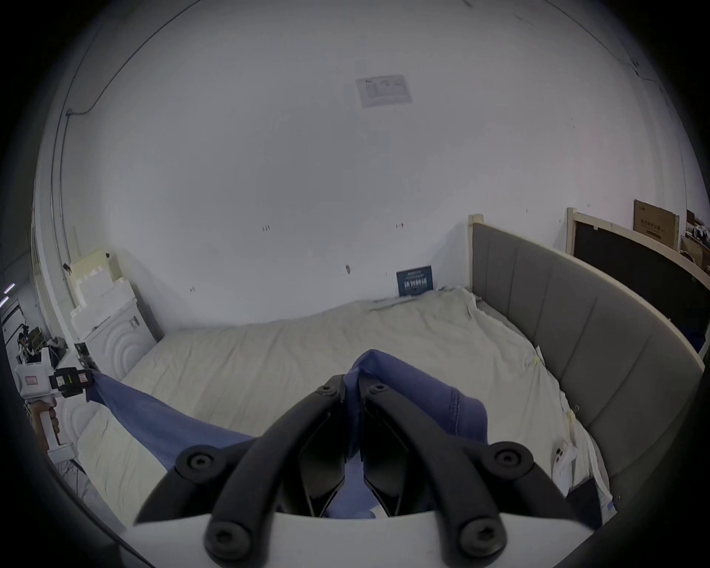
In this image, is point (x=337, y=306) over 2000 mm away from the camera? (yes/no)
No
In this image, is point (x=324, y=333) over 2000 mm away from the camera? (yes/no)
No
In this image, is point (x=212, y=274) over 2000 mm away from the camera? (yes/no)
No
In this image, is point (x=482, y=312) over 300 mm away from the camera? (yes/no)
Yes
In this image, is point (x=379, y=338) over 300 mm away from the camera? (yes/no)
Yes
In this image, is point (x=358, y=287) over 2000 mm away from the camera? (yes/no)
No
